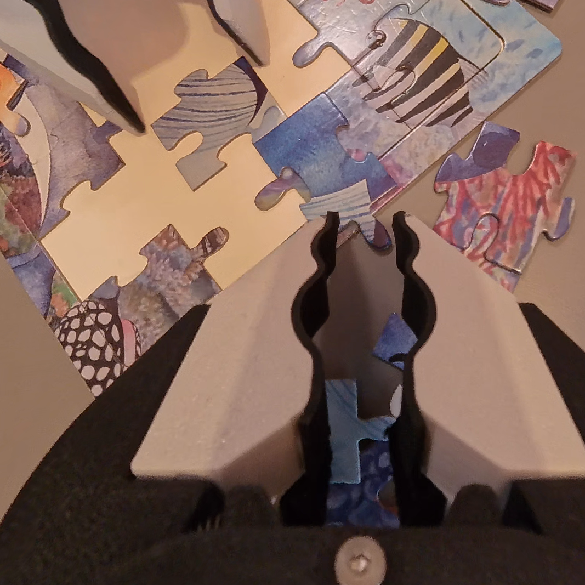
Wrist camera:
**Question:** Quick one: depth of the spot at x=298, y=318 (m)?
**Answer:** approximately 0.092 m

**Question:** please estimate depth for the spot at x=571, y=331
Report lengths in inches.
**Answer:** approximately 5.3 in

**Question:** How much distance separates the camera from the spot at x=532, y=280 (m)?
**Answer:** approximately 0.140 m

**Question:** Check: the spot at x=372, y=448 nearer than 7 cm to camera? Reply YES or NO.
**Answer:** NO

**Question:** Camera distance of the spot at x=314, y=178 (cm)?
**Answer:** approximately 16.5 cm

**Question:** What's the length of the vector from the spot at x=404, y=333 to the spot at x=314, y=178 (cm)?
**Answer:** approximately 6.7 cm

